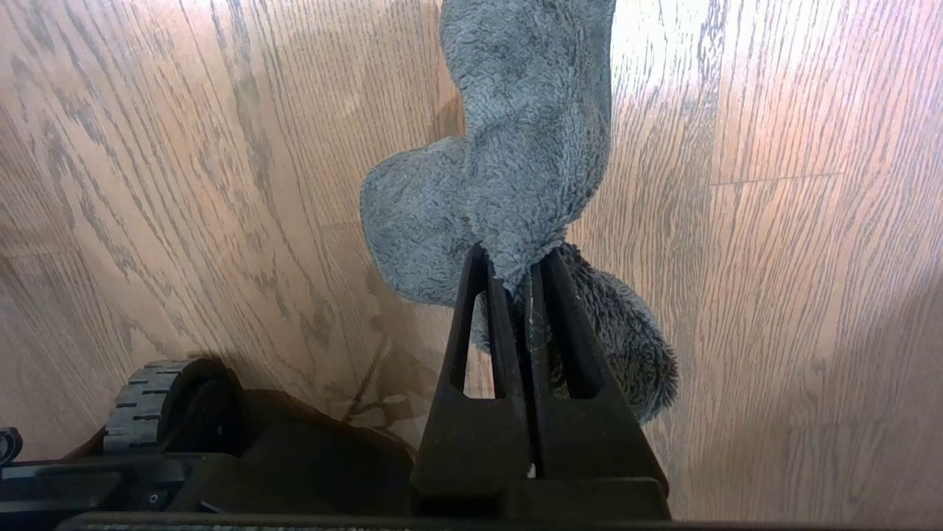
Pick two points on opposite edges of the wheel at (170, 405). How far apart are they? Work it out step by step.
Real size ≈ 12.4 cm
Opposite edges: (114, 408), (237, 403)
Size in the image = √((237 − 114)² + (408 − 403)²) = 123 px
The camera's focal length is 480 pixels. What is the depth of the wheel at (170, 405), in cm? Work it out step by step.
Distance from the camera = focal length × real size ÷ size in the image = 480 × 12.4 ÷ 123 = 48.4 cm
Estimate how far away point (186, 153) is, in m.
0.445
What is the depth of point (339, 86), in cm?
42.2
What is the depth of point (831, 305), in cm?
50.7
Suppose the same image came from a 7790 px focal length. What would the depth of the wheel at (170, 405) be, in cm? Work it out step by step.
Distance from the camera = focal length × real size ÷ size in the image = 7790 × 12.4 ÷ 123 = 785.3 cm
